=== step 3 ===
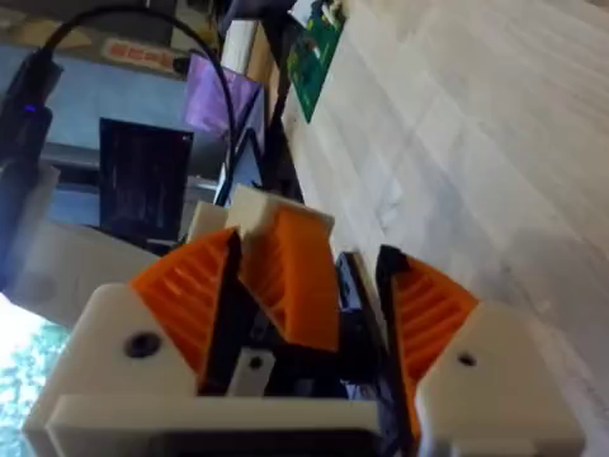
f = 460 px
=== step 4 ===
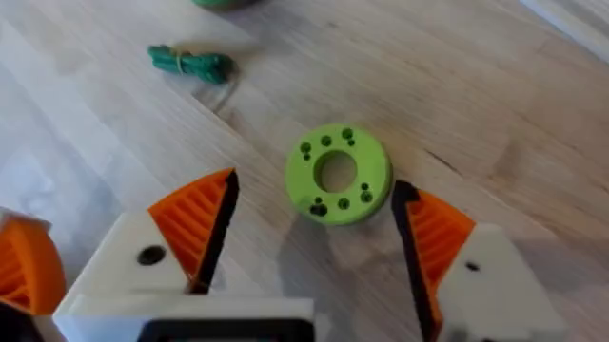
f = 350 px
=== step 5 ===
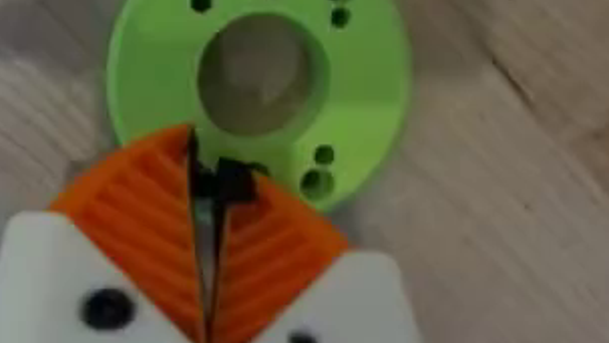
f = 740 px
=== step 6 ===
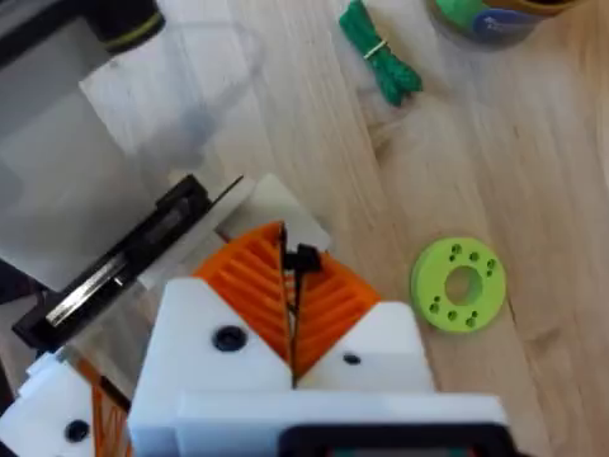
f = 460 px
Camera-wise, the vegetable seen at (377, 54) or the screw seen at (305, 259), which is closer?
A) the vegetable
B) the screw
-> B)
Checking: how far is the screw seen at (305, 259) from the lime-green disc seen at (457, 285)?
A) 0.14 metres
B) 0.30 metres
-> B)
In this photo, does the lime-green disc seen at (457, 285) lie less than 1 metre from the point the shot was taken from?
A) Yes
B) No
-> A)
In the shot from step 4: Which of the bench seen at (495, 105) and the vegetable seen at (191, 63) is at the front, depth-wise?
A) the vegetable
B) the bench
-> B)
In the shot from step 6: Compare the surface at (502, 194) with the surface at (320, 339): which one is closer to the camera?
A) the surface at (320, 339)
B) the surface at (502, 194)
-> A)
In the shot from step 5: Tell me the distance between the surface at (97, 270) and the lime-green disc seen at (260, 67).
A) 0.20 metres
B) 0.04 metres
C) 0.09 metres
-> C)
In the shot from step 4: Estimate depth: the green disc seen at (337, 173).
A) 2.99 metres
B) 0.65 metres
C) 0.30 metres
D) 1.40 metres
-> C)
